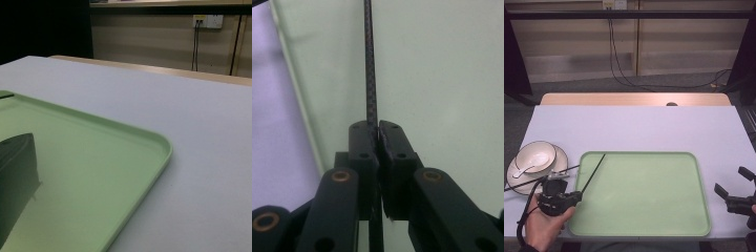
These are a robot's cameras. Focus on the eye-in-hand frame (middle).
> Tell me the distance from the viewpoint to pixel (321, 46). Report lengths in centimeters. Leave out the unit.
14.8
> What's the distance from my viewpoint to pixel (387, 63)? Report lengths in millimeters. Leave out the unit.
161
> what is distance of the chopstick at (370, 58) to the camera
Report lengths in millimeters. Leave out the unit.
125
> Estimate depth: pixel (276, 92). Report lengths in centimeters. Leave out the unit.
13.1
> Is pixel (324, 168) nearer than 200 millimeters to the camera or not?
yep
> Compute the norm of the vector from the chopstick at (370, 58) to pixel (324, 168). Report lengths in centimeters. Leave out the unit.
6.6
